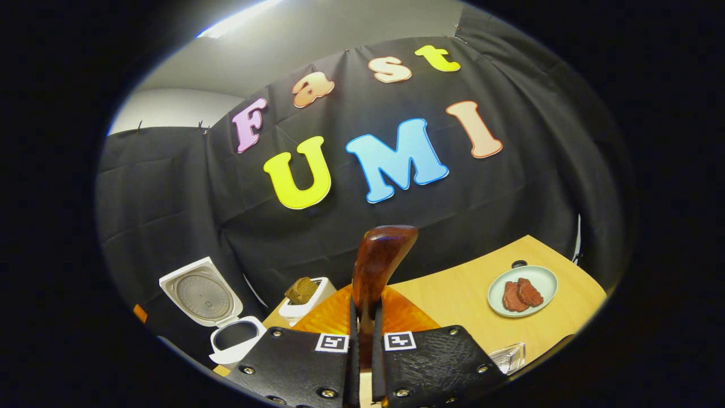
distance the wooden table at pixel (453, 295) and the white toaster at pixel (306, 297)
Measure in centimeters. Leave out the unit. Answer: 43.3
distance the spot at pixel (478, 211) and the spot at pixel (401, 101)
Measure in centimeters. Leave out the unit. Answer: 63.1
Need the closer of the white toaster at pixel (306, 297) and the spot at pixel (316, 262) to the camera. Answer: white toaster at pixel (306, 297)
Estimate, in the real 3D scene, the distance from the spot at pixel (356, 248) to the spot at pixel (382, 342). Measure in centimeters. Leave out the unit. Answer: 72.0
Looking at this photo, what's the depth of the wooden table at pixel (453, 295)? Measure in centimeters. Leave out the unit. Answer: 43.6
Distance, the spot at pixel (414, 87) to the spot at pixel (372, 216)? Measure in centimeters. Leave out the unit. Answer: 70.8
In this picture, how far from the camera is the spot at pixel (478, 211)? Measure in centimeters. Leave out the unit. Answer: 64.9
